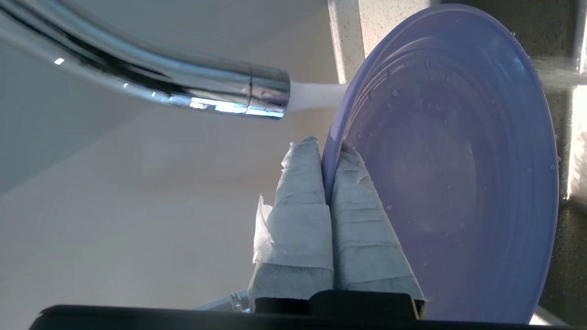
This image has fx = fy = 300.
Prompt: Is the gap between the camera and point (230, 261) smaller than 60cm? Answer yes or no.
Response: Yes

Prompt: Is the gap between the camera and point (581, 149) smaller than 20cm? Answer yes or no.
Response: No

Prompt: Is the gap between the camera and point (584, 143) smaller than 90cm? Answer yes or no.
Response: Yes

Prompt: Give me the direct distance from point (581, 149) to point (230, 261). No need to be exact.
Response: 53cm

